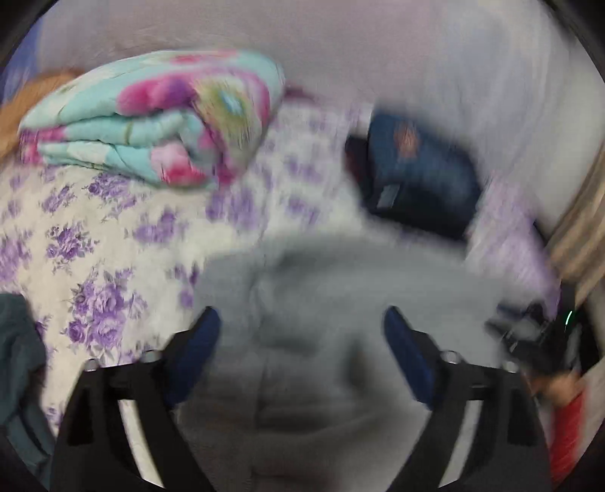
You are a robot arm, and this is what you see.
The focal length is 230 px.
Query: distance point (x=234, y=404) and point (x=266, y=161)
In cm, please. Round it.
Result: 31
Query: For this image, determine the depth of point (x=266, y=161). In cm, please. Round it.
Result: 33
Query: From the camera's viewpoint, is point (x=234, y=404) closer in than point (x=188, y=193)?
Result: yes
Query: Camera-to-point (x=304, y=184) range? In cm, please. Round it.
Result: 32
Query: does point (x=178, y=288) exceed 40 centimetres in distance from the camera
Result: no
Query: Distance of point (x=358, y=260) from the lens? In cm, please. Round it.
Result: 24
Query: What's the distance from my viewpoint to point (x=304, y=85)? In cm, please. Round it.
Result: 49
